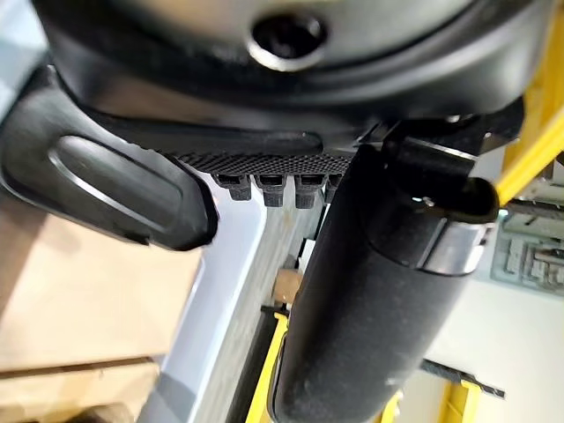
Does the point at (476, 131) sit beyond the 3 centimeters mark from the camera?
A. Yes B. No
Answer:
A
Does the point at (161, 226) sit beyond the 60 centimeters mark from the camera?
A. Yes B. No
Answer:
B
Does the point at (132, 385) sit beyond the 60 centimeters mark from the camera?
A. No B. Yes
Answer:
A
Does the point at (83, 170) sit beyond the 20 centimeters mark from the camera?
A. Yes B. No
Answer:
A
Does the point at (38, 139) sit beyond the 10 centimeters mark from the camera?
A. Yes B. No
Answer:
A
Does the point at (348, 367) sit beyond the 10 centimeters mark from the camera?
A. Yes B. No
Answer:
B
